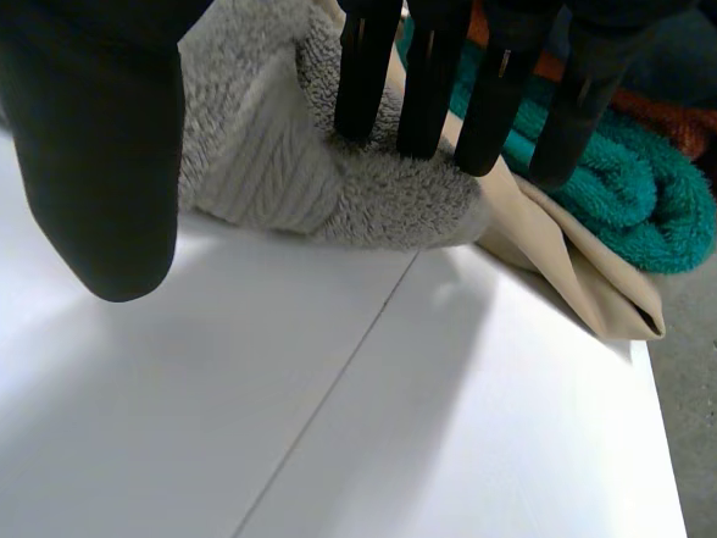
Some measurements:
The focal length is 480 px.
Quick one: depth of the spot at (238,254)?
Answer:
About 6.0 in
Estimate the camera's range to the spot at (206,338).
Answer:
About 4.9 in
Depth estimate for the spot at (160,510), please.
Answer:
About 3.6 in
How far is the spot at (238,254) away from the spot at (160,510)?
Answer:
About 3.1 in
